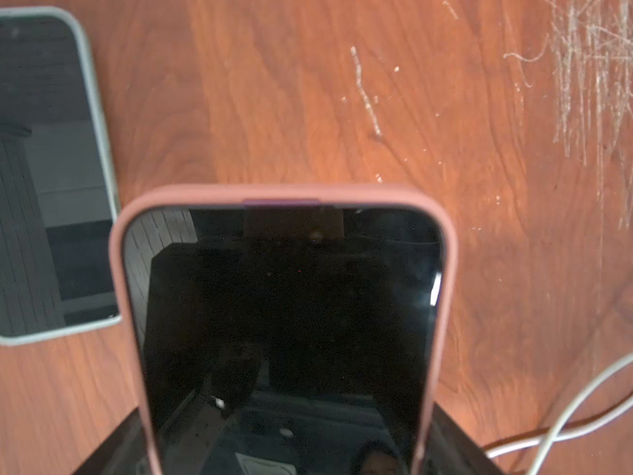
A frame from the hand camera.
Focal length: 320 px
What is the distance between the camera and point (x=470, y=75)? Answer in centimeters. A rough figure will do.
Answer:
23 cm, roughly.
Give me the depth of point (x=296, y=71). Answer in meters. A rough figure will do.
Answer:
Maybe 0.19 m.
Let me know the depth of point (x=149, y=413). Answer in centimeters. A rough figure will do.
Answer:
Roughly 8 cm from the viewpoint.
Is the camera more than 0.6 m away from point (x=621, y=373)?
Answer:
no
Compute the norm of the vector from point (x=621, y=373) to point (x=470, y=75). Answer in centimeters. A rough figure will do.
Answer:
My estimate is 26 cm.
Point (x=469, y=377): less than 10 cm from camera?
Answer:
no
